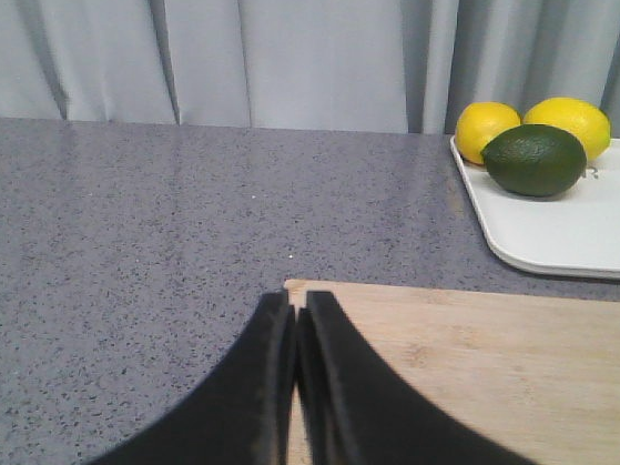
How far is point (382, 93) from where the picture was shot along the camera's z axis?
62.8 cm

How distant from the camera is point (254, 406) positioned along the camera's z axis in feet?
0.245

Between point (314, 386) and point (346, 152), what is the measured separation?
0.512m

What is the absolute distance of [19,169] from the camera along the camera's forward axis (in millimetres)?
534

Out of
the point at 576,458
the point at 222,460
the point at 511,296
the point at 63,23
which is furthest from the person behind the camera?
the point at 63,23

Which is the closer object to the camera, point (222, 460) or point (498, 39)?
point (222, 460)

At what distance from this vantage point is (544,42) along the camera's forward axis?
640mm

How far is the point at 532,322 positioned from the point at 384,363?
0.280 metres

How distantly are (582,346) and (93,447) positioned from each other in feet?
0.880

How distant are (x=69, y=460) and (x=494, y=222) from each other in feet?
1.169

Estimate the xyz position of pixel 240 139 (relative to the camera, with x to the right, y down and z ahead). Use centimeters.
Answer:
(-8.1, -10.7, 61.9)

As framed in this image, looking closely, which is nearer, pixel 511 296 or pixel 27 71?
pixel 511 296

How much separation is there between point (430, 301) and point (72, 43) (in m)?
0.493

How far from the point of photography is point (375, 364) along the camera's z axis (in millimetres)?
89

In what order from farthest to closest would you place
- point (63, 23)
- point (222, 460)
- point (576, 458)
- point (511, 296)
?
point (63, 23)
point (511, 296)
point (576, 458)
point (222, 460)

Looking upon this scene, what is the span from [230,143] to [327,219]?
0.197m

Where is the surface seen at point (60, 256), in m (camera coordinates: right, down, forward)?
(-0.187, 0.018, 0.408)

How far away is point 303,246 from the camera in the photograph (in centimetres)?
43.0

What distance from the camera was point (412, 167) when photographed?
0.566m

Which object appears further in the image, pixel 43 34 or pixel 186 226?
pixel 43 34

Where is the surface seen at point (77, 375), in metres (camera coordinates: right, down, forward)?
(-0.131, 0.080, 0.309)

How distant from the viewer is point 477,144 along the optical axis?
538 mm

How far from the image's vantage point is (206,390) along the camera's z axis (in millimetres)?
80
